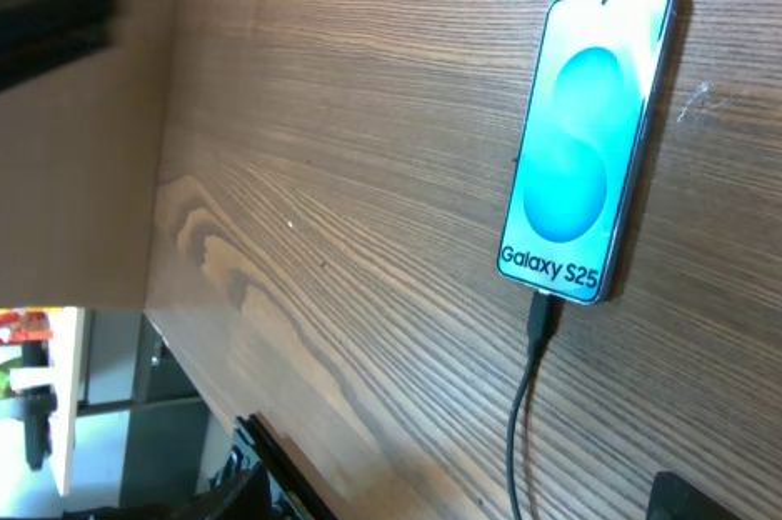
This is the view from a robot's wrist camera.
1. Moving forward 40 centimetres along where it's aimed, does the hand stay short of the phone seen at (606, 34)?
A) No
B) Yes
A) No
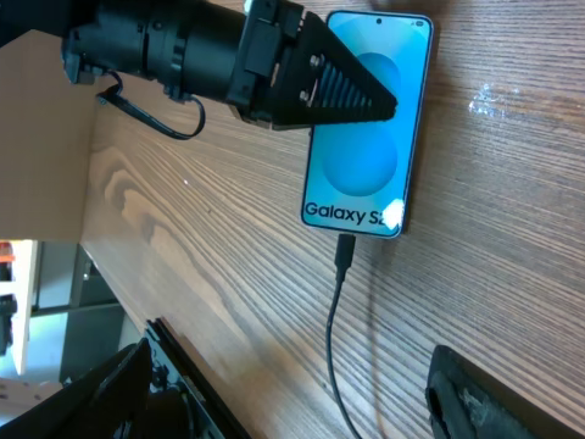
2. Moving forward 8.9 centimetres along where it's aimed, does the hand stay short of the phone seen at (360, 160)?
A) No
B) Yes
B) Yes
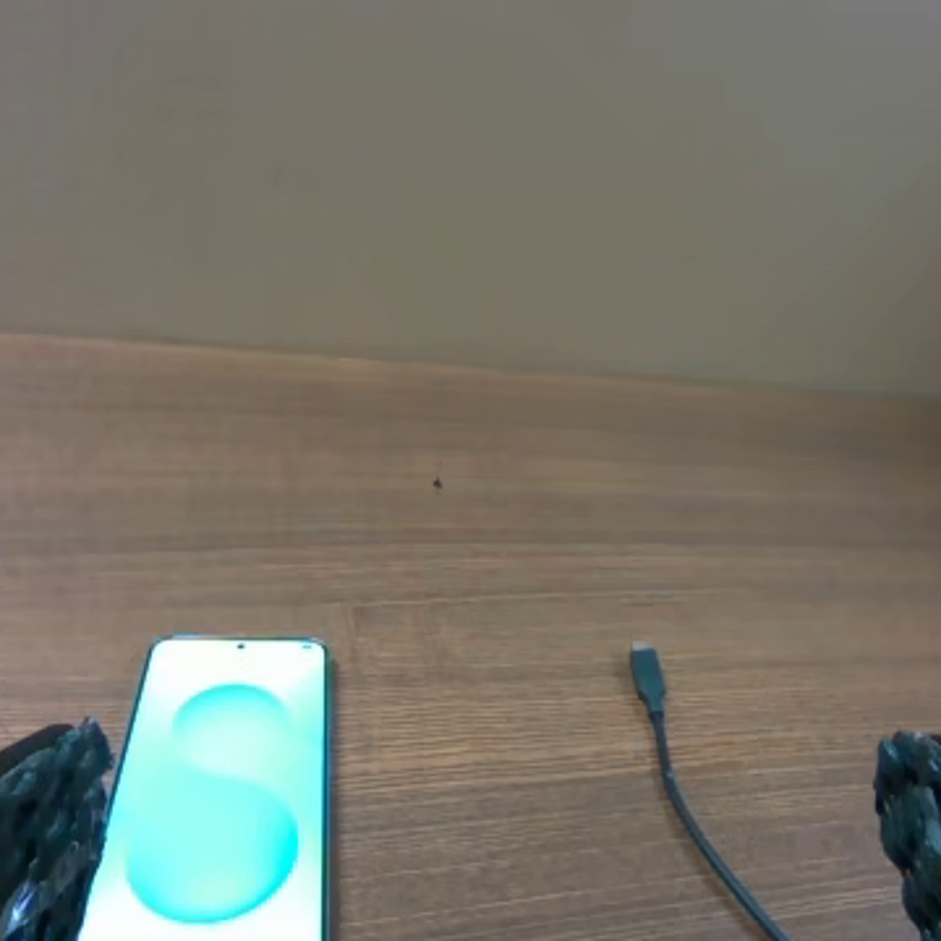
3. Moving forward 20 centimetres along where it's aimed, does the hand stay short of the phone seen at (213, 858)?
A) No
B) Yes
A) No
